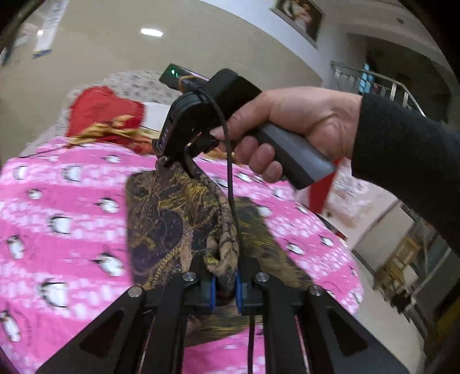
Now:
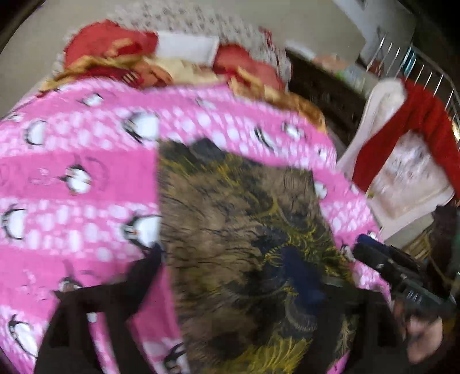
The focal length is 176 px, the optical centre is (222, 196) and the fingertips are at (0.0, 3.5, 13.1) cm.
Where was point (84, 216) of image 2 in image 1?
[116, 224]
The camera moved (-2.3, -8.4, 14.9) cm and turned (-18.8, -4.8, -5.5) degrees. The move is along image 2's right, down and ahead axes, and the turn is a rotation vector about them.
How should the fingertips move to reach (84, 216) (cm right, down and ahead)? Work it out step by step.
Same point in image 1: (116, 224)
Lens distortion: noticeable, but triangulation still works here
Corrected for the turn = (116, 224) rotated by (18.8, 4.8, 5.5) degrees = (135, 156)
Shift in y = 156 - 216 = -60 px
Pixels from centre = 156 - 196 = -40 px
Depth = (focal length * move down - pixels from centre * move ahead) / shift = (176 * (-8.4) - (-40) * 14.9) / (-60) = (-1478.4 - (-596)) / (-60) = -882.4 / (-60) = 14.7 cm
Right of the camera ~ -14.9 cm
Down from the camera ~ 2.2 cm
Offset = (right, down, depth) - fingertips = (-14.9, 2.2, 14.7) - (0.0, 3.5, 13.1) = (-14.9, -1.3, 1.6) cm
Between the fingers? no
